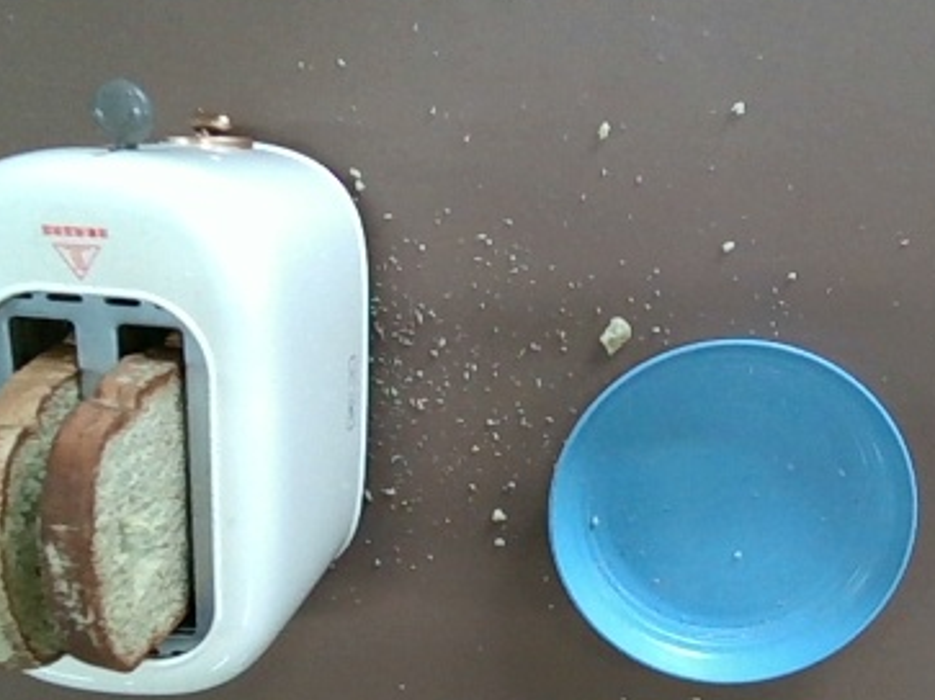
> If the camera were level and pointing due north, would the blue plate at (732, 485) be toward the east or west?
east
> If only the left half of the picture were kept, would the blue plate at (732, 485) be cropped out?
yes
